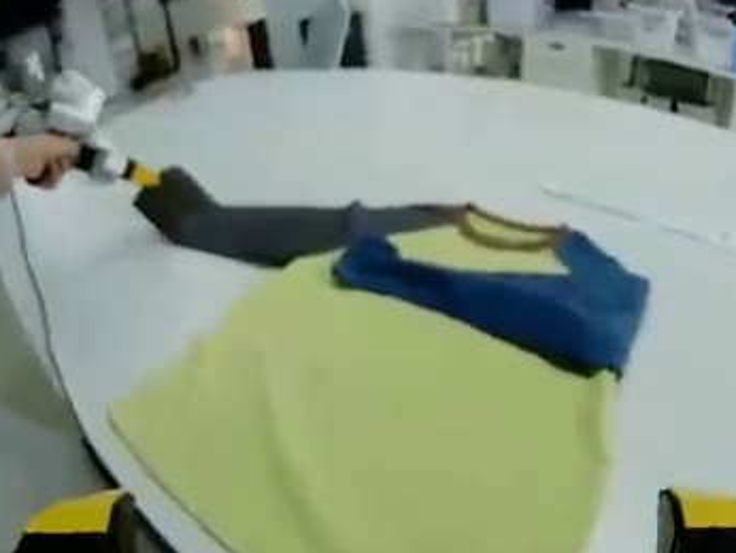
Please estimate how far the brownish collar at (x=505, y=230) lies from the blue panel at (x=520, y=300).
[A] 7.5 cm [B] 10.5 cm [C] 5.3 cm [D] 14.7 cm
D

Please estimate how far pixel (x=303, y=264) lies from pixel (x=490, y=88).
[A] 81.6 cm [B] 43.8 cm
A

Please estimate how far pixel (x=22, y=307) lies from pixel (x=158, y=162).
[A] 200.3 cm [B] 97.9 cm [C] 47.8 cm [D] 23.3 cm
C

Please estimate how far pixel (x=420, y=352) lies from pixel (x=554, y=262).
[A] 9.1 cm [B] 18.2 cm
B

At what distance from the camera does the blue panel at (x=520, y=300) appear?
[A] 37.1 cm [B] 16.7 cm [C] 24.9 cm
A

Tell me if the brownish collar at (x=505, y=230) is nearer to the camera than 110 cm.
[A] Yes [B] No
A

